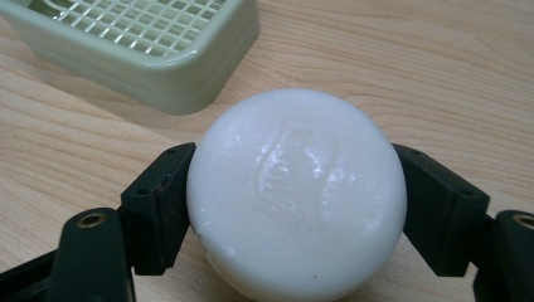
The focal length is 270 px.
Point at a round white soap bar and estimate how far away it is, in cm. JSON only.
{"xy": [297, 186], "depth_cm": 7.2}
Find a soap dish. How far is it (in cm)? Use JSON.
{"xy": [160, 48], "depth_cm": 14.0}
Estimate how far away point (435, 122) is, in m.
0.139
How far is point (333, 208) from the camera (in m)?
0.070
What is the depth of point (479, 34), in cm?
16.6
